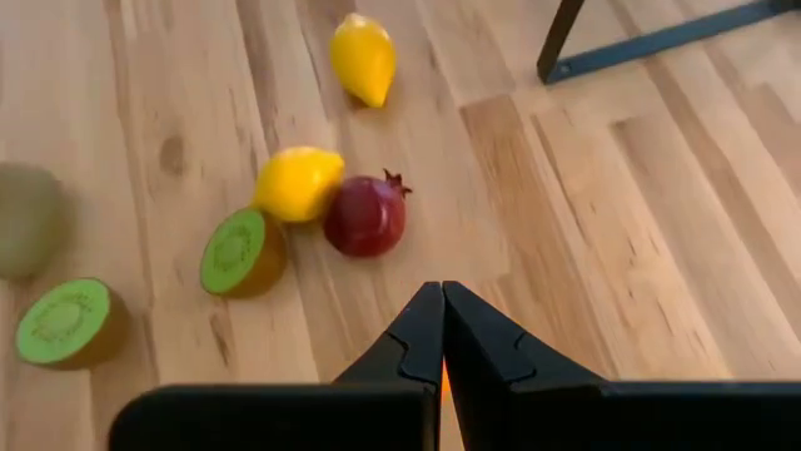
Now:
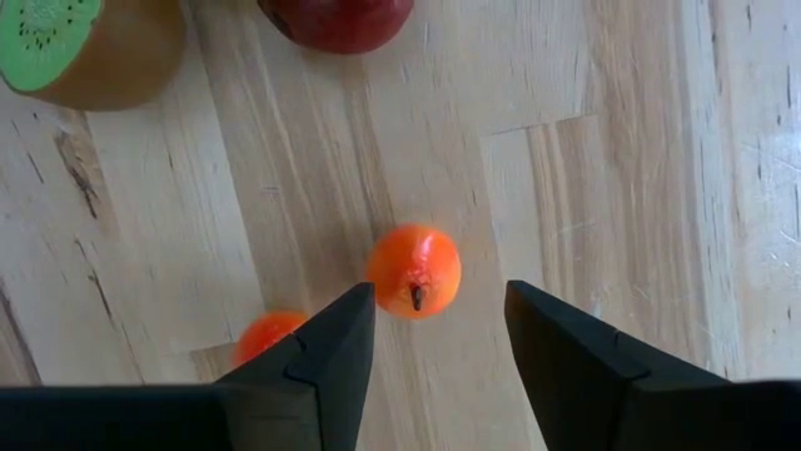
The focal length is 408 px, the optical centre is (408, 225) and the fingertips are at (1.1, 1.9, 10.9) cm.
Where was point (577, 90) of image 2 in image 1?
[505, 260]
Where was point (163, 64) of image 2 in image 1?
[277, 274]
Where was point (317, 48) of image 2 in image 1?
[354, 255]
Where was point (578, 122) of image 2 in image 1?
[509, 278]
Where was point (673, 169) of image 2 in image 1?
[576, 301]
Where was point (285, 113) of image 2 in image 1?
[339, 293]
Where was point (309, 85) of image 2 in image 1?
[352, 276]
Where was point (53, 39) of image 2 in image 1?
[232, 267]
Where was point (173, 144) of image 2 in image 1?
[275, 316]
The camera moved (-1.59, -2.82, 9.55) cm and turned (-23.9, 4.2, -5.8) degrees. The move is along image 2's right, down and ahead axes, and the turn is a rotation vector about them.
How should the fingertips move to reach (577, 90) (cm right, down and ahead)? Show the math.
Match in image 1: (505, 260)
Lens distortion: small
Without the rotation = (505, 260) rotated by (23.9, -4.2, 5.8) degrees = (482, 94)
Shift in x = 482 - 577 = -95 px
Pixels from centre = 482 - 408 = 74 px
Depth = (focal length * move right - pixels from centre * move ahead) / shift = (408 * (-1.59) - 74 * 9.55) / (-95) = (-648.72 - 706.7) / (-95) = -1355.42 / (-95) = 14.3 cm
Right of the camera = (x - centre x) * depth / focal length = (577 - 408) * 14.3 / 408 = 5.9 cm
Down from the camera = (y - centre y) * depth / focal length = (90 - 225) * 14.3 / 408 = -4.7 cm
From the fingertips = (right, down, depth) - fingertips = (5.9, -4.7, 14.3) - (1.1, 1.9, 10.9) = (4.8, -6.6, 3.4) cm
Between the fingers? no
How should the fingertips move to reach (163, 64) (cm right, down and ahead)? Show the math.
Match in image 1: (277, 274)
Lens distortion: small
Without the rotation = (277, 274) rotated by (23.9, -4.2, 5.8) degrees = (240, 82)
Shift in x = 240 - 163 = 77 px
Pixels from centre = 240 - 408 = -168 px
Depth = (focal length * move right - pixels from centre * move ahead) / shift = (408 * (-1.59) - (-168) * 9.55) / 77 = (-648.72 - (-1604.4)) / 77 = 955.68 / 77 = 12.4 cm
Right of the camera: about -7.6 cm
Down from the camera: about -5.0 cm
From the fingertips = (right, down, depth) - fingertips = (-7.6, -5.0, 12.4) - (1.1, 1.9, 10.9) = (-8.7, -6.9, 1.5) cm
Between the fingers? no
